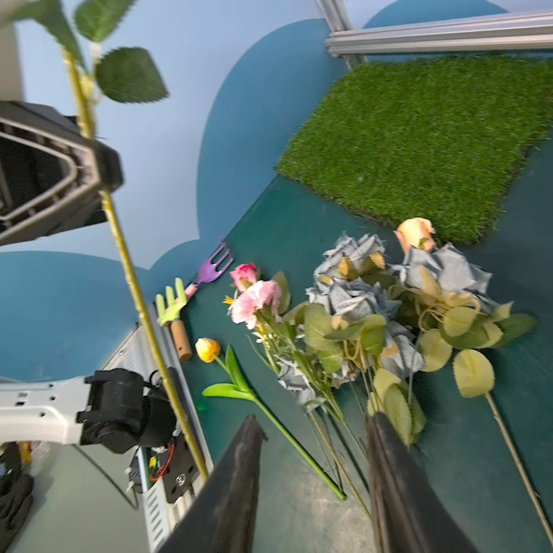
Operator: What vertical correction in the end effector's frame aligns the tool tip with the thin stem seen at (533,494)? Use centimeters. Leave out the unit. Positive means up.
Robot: -18.8
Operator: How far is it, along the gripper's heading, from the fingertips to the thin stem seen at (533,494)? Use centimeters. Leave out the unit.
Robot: 8.8
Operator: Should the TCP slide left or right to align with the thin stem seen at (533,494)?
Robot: right
